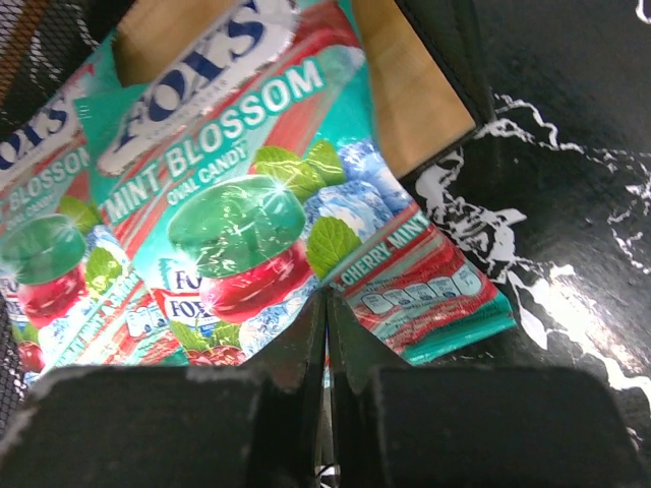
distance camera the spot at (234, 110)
~5.3in

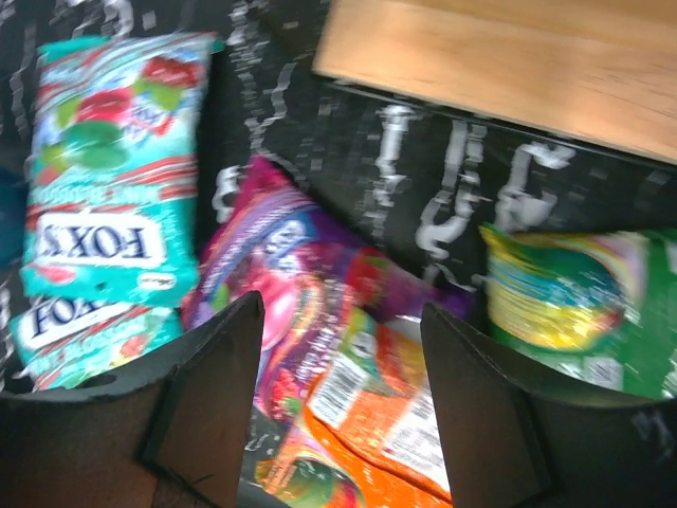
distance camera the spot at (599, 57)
~7.3in

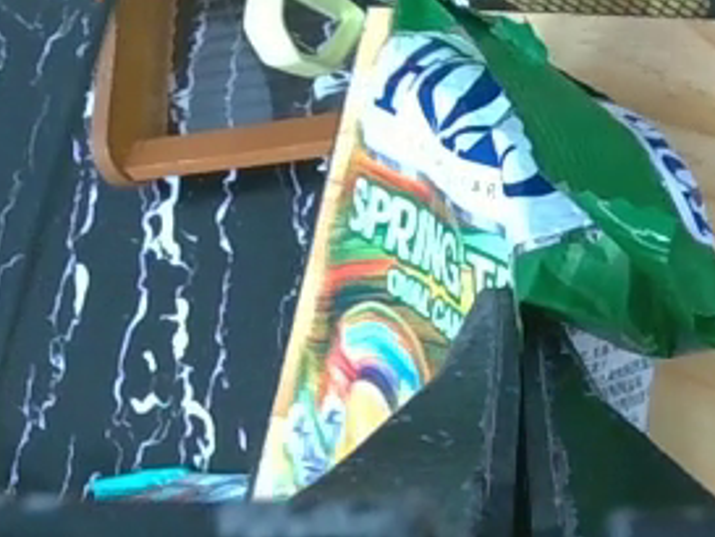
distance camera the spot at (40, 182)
~23.3in

